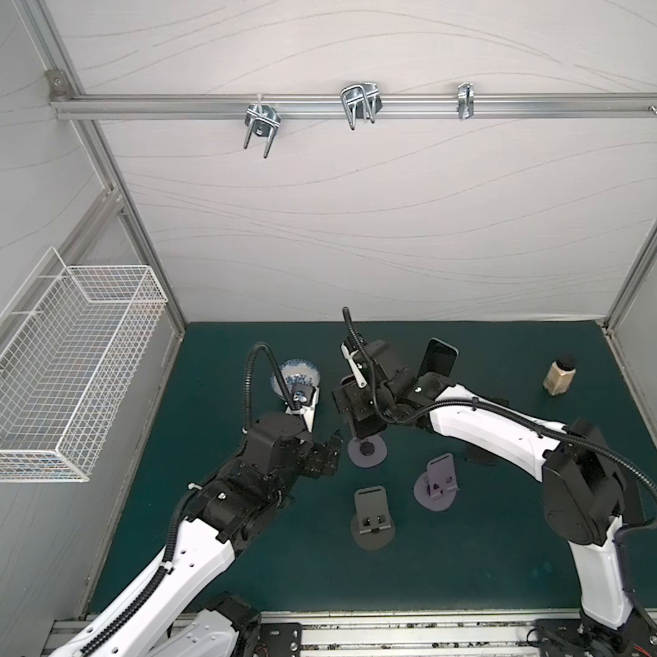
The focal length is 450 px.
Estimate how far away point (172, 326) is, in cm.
124.3
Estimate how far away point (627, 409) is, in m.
1.100
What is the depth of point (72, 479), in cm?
60.1
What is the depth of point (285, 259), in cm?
110.3
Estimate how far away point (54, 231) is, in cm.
78.7
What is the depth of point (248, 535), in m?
0.532
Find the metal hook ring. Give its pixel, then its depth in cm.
(464, 107), 79.8 cm
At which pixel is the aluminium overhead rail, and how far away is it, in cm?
(389, 105), 80.2 cm
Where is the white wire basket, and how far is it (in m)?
(38, 397), 0.694 m
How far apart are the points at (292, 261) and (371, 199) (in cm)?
25.3
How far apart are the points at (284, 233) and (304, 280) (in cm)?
13.2
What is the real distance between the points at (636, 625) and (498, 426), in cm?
37.8
